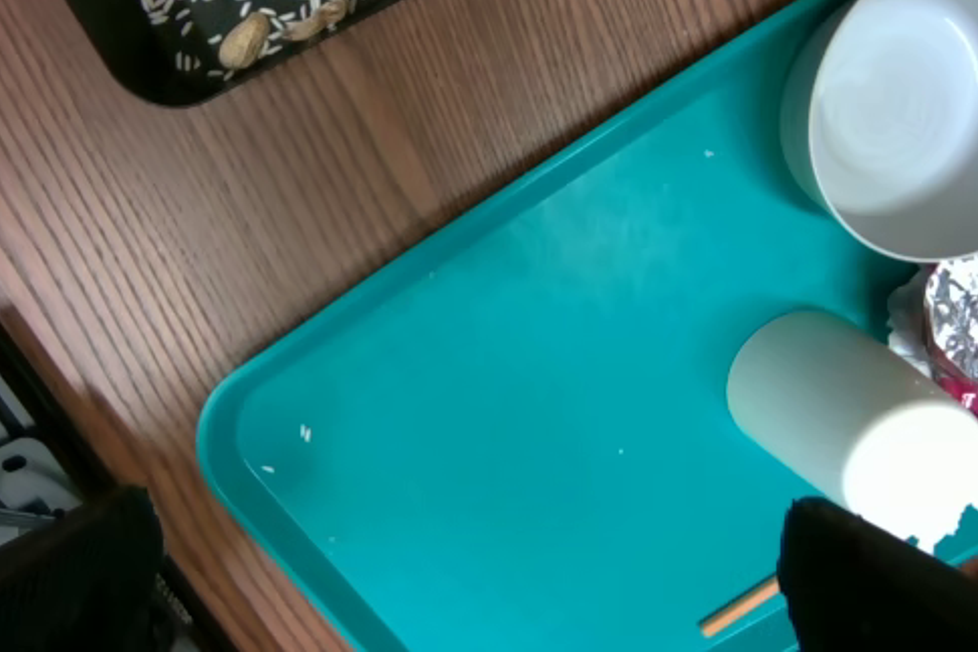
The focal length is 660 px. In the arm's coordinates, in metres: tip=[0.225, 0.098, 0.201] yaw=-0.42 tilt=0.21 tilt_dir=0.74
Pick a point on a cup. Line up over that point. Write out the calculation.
Cup: pixel (835, 406)
Spot straight below the gripper: (433, 244)
Error right in the picture ≈ 0.156 m
Error up in the picture ≈ -0.053 m
Picture right, in the arm's axes = (cos(yaw), sin(yaw)) = (cos(-0.42), sin(-0.42)) = (0.913, -0.408)
Picture up, in the arm's axes = (-sin(yaw), cos(yaw)) = (0.408, 0.913)
Move = error right × picture right + error up × picture up = 0.156 × (0.913, -0.408) + (-0.053) × (0.408, 0.913) = (0.121, -0.112) m
New position = tip + move = (0.225, 0.098) + (0.121, -0.112) = (0.346, -0.014) m
Distance to move = √(0.121² + (-0.112)²) = 0.165 m
Lined up to begin with (within 0.02 m)? 0.165 ≥ 0.02, so no
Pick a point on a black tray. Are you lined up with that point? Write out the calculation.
Black tray: pixel (162, 57)
Spot straight below the gripper: (433, 244)
Error right in the picture ≈ -0.109 m
Error up in the picture ≈ 0.078 m
Picture right, in the arm's axes = (cos(yaw), sin(yaw)) = (cos(-0.42), sin(-0.42)) = (0.913, -0.408)
Picture up, in the arm's axes = (-sin(yaw), cos(yaw)) = (0.408, 0.913)
Move = error right × picture right + error up × picture up = -0.109 × (0.913, -0.408) + 0.078 × (0.408, 0.913) = (-0.068, 0.116) m
New position = tip + move = (0.225, 0.098) + (-0.068, 0.116) = (0.157, 0.214) m
Distance to move = √((-0.068)² + 0.116²) = 0.134 m
Lined up (within 0.02 m)? 0.134 ≥ 0.02, so no
